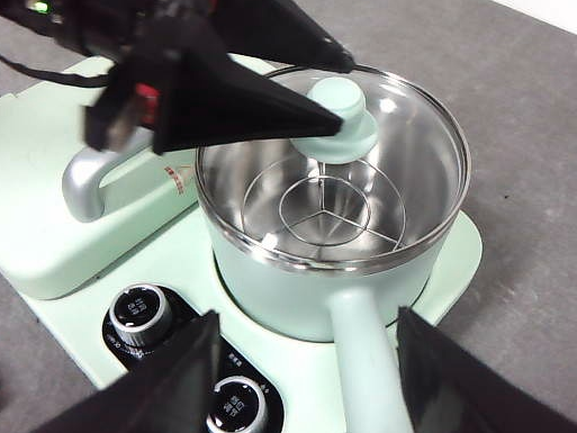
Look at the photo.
Prompt: Estimate the camera's range to the spot at (26, 147).
Response: The z-distance from the camera to the spot at (26, 147) is 36.9 cm.

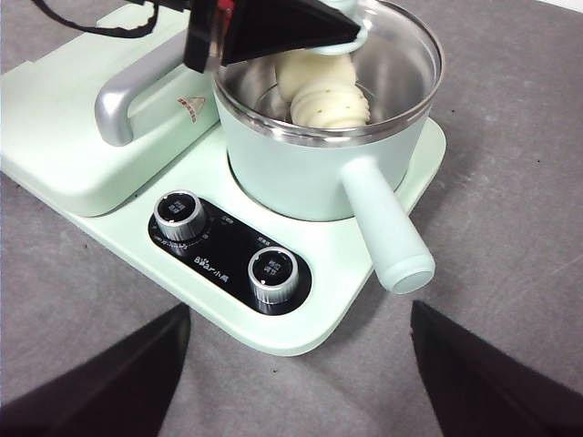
Prompt: Estimate the camera's range to the spot at (61, 97).
Response: The z-distance from the camera to the spot at (61, 97) is 33.8 cm.

